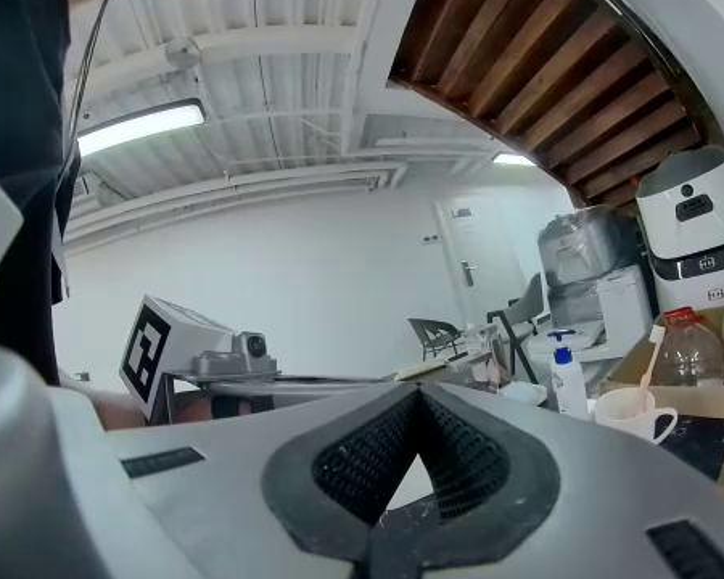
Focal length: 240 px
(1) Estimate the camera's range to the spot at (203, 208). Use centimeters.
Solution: 249 cm
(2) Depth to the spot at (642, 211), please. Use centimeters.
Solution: 62 cm
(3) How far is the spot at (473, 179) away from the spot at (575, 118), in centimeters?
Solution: 207 cm
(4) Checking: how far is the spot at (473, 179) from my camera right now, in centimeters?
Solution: 309 cm
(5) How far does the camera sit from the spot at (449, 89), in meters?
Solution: 1.35 m
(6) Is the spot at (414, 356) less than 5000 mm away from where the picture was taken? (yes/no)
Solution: yes
